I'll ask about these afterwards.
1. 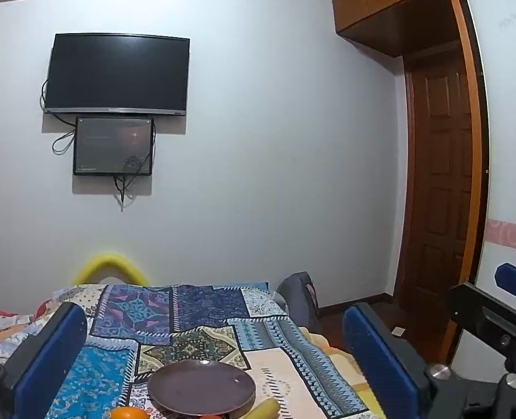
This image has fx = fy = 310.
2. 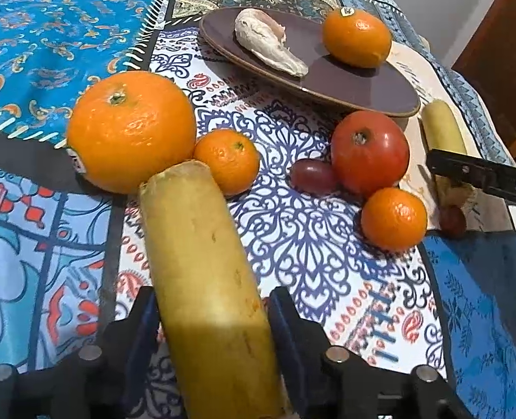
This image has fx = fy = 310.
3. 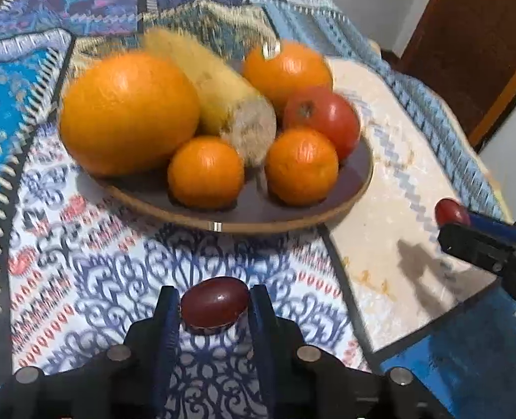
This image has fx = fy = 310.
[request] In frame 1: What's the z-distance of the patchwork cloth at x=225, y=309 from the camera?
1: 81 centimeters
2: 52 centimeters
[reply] 1: 81 centimeters
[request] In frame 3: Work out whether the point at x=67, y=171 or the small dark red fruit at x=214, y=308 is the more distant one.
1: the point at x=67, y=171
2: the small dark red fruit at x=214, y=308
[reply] 1: the point at x=67, y=171
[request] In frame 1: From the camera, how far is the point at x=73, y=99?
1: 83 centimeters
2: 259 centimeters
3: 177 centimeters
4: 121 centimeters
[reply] 4: 121 centimeters
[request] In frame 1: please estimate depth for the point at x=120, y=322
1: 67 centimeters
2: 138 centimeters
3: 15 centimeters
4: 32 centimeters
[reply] 1: 67 centimeters
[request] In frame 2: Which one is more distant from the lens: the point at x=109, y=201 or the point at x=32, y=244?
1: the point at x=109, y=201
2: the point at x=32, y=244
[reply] 1: the point at x=109, y=201
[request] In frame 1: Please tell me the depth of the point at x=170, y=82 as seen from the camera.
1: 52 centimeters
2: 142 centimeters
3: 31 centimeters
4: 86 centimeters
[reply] 2: 142 centimeters
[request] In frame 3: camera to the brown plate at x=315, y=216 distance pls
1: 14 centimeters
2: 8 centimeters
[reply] 1: 14 centimeters
